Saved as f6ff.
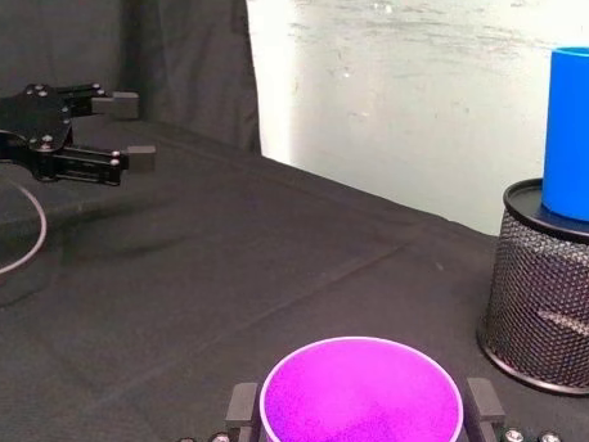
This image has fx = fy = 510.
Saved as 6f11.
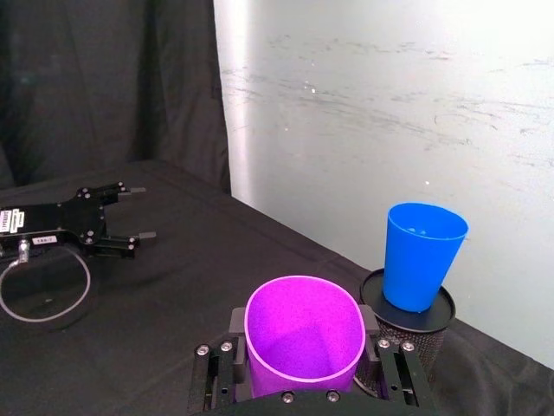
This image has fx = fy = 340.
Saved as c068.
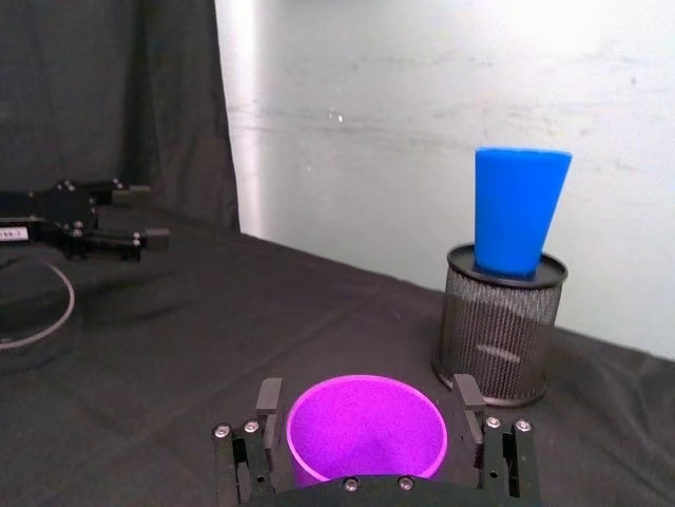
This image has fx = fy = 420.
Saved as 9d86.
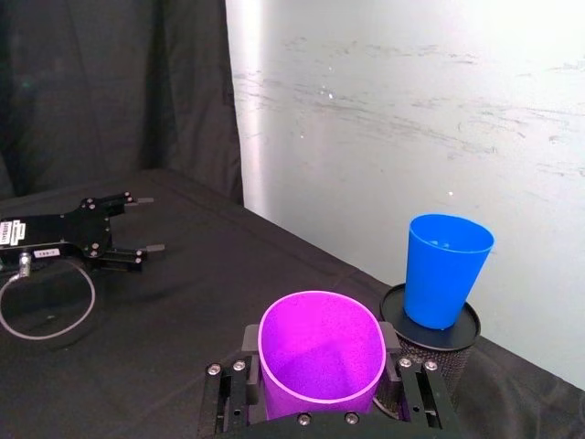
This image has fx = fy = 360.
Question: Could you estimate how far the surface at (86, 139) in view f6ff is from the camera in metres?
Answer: approx. 0.761 m

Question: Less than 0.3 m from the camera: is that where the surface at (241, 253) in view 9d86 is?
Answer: no

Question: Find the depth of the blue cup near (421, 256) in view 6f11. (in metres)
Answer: approx. 0.265 m

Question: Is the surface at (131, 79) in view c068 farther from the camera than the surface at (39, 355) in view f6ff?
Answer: yes

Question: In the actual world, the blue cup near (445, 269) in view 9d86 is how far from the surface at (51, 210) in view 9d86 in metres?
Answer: approx. 0.699 m

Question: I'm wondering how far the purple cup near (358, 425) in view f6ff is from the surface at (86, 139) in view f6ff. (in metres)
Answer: approx. 0.701 m

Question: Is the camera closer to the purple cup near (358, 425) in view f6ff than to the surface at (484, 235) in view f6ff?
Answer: yes

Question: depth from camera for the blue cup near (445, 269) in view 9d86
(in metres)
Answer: approx. 0.264 m

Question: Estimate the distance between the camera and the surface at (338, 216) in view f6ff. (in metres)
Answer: approx. 0.495 m

